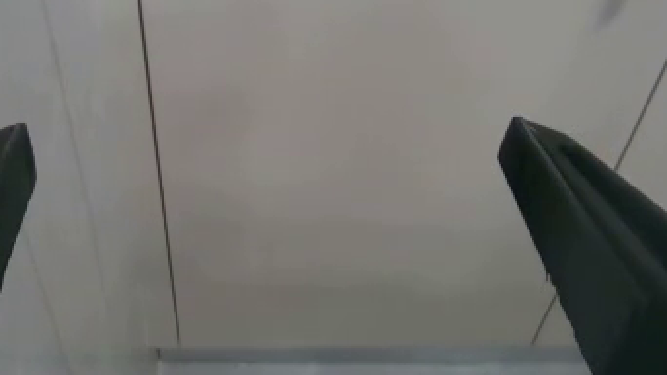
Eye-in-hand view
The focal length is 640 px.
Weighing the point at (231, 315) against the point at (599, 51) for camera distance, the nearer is the point at (599, 51).
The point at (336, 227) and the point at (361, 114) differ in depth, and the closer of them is the point at (361, 114).
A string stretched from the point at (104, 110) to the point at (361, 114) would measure 19.8 cm.
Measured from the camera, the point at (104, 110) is 43.2 cm away.
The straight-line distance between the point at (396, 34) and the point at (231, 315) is 34.8 cm.
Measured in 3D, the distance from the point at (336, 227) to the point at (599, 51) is 25.3 cm.
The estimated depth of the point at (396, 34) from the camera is 46.5 cm.
